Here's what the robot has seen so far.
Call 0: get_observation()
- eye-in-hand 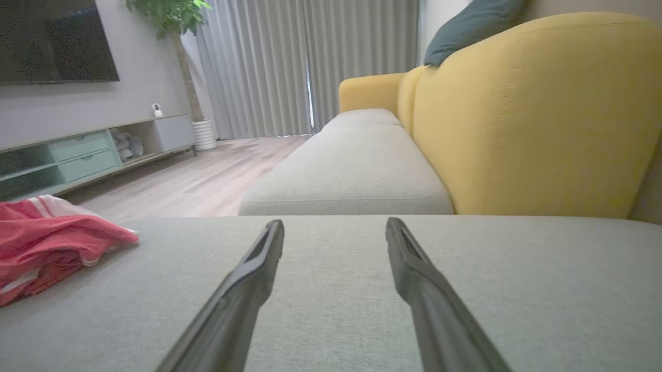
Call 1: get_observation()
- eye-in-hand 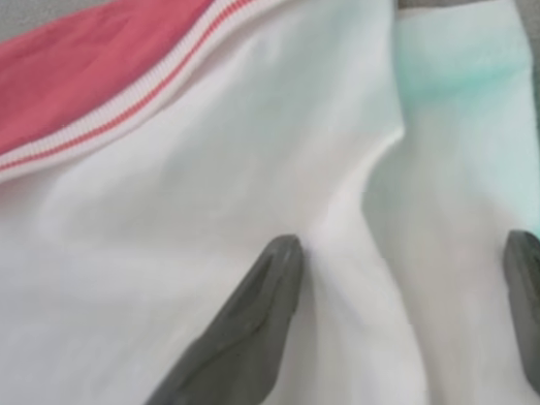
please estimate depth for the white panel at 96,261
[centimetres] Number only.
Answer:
12.4
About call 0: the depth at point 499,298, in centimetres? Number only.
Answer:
24.0
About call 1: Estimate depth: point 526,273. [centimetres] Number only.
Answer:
8.1
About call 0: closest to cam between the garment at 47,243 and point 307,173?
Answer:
garment at 47,243
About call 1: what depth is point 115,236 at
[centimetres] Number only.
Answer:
12.3
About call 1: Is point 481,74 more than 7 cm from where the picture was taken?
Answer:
Yep.
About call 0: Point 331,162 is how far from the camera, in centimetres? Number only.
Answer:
79.1
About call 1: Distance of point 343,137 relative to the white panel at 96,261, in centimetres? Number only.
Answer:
6.1
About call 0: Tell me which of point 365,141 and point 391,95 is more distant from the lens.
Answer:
point 391,95
